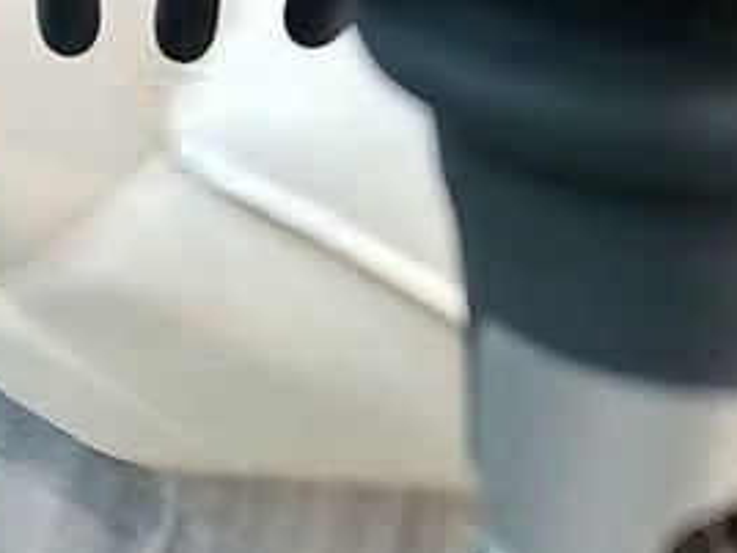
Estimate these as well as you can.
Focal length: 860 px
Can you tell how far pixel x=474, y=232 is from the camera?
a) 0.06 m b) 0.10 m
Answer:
a)
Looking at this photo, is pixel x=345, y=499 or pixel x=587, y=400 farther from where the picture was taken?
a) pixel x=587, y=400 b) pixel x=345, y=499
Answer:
b)
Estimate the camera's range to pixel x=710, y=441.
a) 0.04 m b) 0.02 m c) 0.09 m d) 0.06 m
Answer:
d)
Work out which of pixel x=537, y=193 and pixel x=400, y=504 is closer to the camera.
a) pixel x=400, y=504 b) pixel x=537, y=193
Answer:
b)
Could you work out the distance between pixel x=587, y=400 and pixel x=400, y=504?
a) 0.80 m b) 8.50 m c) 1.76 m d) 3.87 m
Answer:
a)
